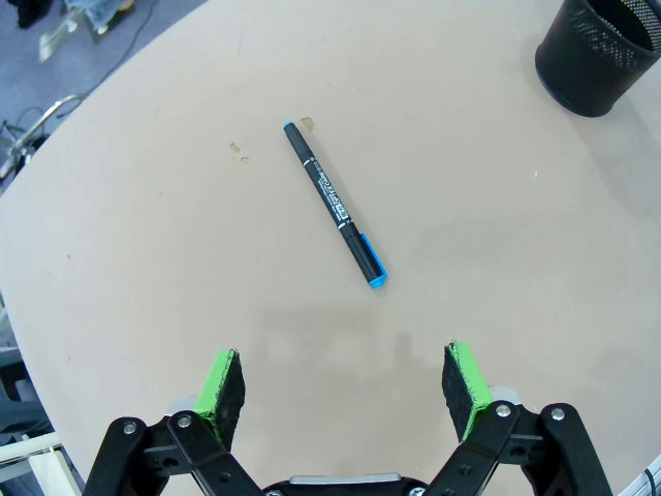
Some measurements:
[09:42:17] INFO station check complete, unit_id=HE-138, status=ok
> How far off is the dark pen at 336,203 from pixel 388,437? Use a full sentence.
As the crow flies, pixel 388,437 to the dark pen at 336,203 is 0.163 m.
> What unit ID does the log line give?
HE-138
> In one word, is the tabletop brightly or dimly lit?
Brightly
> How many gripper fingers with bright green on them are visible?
Two fingers
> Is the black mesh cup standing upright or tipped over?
The black mesh cup is standing upright.
